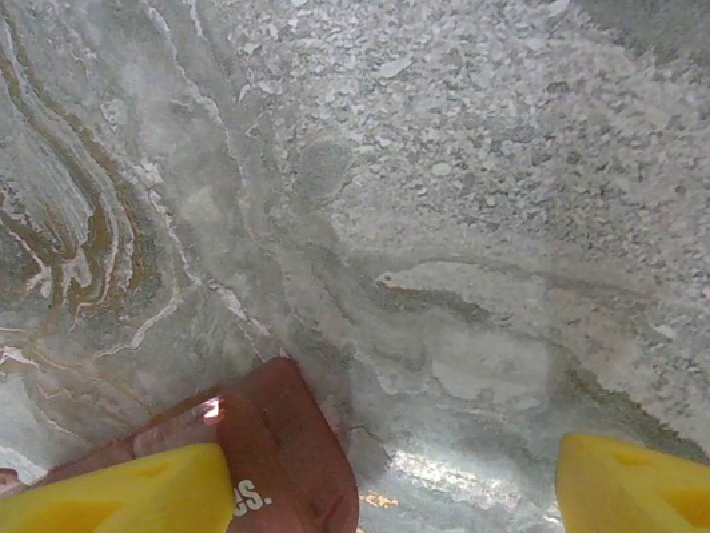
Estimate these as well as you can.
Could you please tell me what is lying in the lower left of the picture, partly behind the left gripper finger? It is a glossy reddish-brown item with rounded corners and some white lettering, though I can't tell exactly what it is.
Checking: how far is the spot at pixel <50, 7> from my camera right now? 11.8 centimetres
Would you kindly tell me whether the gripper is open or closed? It is open.
Depth reading at the spot at pixel <450, 174>? 9.5 centimetres
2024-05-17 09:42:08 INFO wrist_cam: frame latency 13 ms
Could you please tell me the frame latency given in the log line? 13 ms
Estimate the distance from the camera to the spot at pixel <246, 167>. 10.8 centimetres
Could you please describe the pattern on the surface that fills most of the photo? It has a grey, stone-like pattern with pale and brown wavy veins and a speckled area.
Please tell me the depth of the spot at <283, 458> as seen from the camera. 9.2 centimetres
